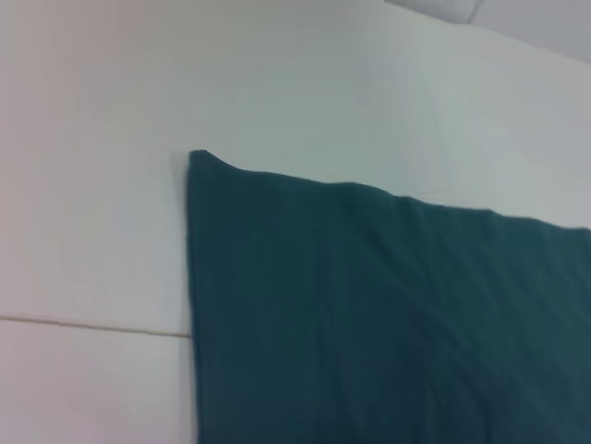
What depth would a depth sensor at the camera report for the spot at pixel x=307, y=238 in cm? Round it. 38 centimeters.
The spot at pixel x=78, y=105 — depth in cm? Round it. 40 centimeters.
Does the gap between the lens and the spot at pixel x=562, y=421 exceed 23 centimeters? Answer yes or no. Yes.
